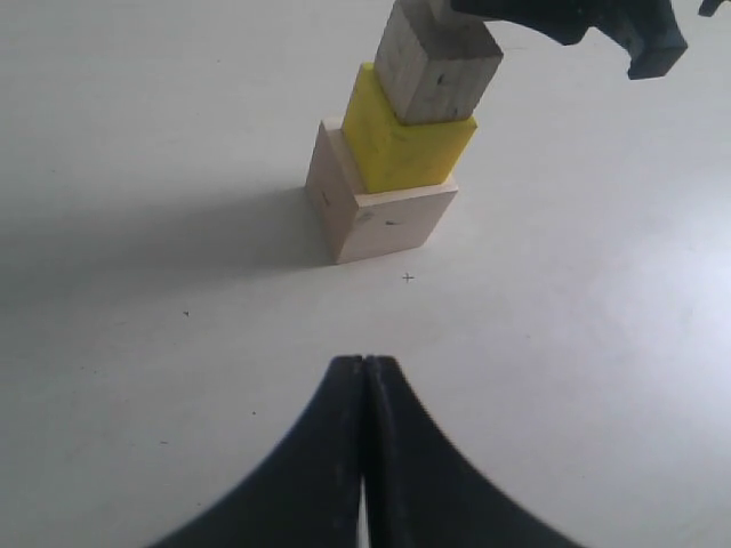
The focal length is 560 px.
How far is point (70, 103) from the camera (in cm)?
45.7
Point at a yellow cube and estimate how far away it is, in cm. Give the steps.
Pixel: (400, 156)
Edges: (345, 114), (451, 171)
Apparent span = sqrt((451 - 345)^2 + (171 - 114)^2) = 120 px
True span: about 8.2 cm
Depth = focal length * true span / apparent span = 560 * 8.2 / 120 = 38.3 cm
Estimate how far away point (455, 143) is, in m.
0.360
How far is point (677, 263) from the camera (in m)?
0.523
